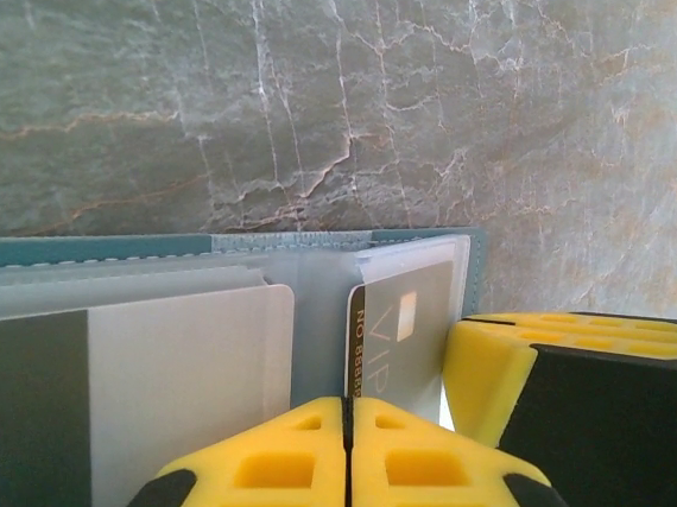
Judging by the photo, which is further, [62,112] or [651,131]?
[651,131]

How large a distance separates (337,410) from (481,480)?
29mm

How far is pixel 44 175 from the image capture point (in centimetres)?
6.5

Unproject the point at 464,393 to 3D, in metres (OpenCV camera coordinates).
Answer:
(0.033, 0.036, 0.121)

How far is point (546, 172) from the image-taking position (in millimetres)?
188

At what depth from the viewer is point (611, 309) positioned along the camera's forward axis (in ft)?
0.952

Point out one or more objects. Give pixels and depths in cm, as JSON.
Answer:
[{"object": "VIP card", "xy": [413, 331], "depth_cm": 11.8}, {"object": "pale grey-white card", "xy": [182, 379], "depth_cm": 7.4}]

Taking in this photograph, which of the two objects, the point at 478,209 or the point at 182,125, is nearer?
the point at 182,125

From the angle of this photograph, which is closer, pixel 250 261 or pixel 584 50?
pixel 250 261

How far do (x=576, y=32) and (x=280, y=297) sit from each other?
18.0 cm

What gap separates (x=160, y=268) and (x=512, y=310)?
149 millimetres

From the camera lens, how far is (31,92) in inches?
2.48

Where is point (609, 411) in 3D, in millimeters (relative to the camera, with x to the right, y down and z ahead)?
(55, 32, 93)

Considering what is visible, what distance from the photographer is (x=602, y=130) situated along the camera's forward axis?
229mm

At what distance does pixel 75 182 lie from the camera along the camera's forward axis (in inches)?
2.69

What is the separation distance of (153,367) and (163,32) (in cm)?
5.3

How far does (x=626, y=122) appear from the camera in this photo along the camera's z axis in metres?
0.257

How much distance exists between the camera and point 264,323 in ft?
0.275
